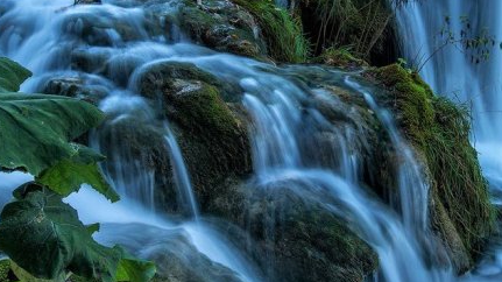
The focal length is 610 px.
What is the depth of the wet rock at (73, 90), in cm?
359.6
